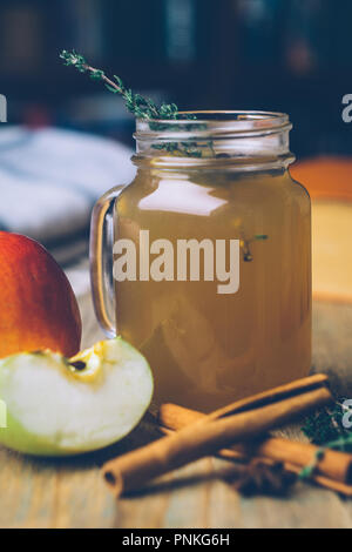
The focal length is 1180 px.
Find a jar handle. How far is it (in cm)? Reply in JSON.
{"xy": [103, 258], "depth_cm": 55.6}
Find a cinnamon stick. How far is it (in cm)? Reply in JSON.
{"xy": [216, 432], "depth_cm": 45.7}
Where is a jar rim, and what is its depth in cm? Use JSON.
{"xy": [221, 120], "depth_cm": 49.4}
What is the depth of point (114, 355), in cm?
47.0
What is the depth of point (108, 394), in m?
0.46
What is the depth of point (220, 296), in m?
0.48
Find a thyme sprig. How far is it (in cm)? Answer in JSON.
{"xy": [141, 106], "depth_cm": 51.3}
